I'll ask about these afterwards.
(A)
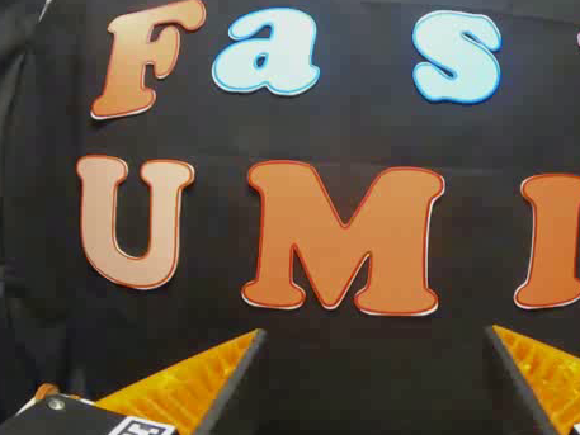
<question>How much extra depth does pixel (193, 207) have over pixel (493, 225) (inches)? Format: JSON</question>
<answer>{"estimate_in": 4.5}</answer>
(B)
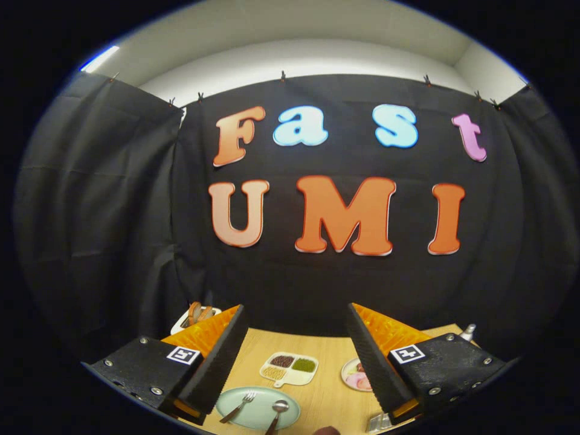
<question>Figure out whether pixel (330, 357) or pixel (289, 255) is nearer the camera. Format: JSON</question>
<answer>{"estimate": "pixel (330, 357)"}</answer>
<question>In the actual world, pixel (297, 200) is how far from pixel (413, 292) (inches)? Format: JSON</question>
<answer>{"estimate_in": 25.2}</answer>
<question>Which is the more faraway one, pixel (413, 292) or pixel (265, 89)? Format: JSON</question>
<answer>{"estimate": "pixel (265, 89)"}</answer>
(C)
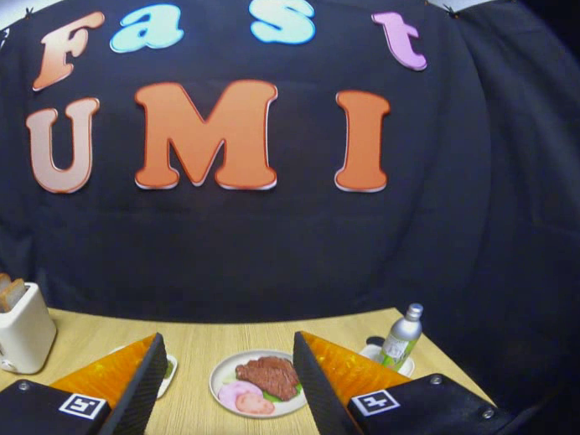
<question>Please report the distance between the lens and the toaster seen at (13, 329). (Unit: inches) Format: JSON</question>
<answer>{"estimate_in": 10.2}</answer>
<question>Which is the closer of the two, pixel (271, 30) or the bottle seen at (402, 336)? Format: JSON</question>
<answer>{"estimate": "bottle seen at (402, 336)"}</answer>
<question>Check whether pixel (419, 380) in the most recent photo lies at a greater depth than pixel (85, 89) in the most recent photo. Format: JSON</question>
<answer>{"estimate": false}</answer>
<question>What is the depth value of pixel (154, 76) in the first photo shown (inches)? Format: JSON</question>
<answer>{"estimate_in": 33.4}</answer>
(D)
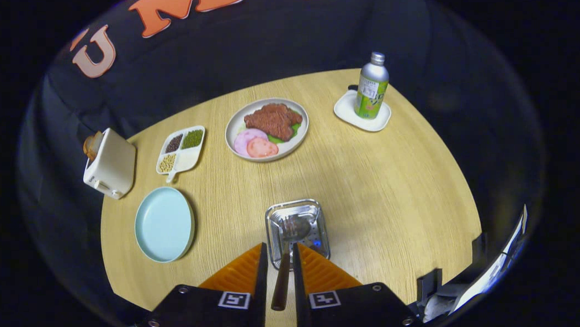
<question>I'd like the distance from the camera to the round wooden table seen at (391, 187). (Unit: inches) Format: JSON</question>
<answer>{"estimate_in": 12.5}</answer>
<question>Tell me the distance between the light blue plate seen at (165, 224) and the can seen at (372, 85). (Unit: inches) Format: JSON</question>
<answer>{"estimate_in": 23.3}</answer>
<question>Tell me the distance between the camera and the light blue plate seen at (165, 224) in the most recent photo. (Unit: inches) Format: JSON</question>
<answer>{"estimate_in": 13.1}</answer>
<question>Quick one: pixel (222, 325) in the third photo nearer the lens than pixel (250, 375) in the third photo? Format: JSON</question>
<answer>{"estimate": false}</answer>
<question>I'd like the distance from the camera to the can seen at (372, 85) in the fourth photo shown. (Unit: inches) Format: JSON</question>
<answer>{"estimate_in": 12.8}</answer>
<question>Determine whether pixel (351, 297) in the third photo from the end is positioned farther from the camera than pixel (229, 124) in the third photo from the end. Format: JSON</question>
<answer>{"estimate": false}</answer>
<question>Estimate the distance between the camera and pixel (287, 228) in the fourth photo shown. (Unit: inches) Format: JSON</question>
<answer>{"estimate_in": 11.2}</answer>
